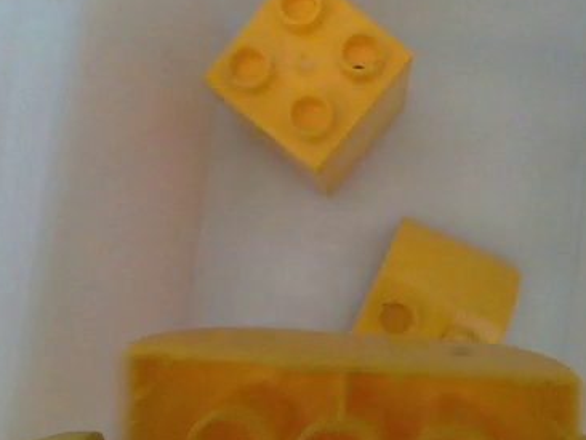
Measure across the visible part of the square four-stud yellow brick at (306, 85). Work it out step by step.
Physical size ≈ 3.2 cm
Edges: (266, 134), (364, 16)
Size in the image = √((364 - 266)² + (134 - 16)²) = 153 px
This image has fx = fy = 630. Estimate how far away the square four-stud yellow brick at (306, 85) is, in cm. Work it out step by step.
Distance from the camera = focal length × physical size / size in the image = 630 × 3.2 / 153 = 13.2 cm
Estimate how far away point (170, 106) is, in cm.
13.5
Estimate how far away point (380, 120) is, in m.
0.150
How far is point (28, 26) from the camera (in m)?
0.097
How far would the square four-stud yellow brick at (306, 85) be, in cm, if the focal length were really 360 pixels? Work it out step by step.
Distance from the camera = focal length × physical size / size in the image = 360 × 3.2 / 153 = 7.5 cm
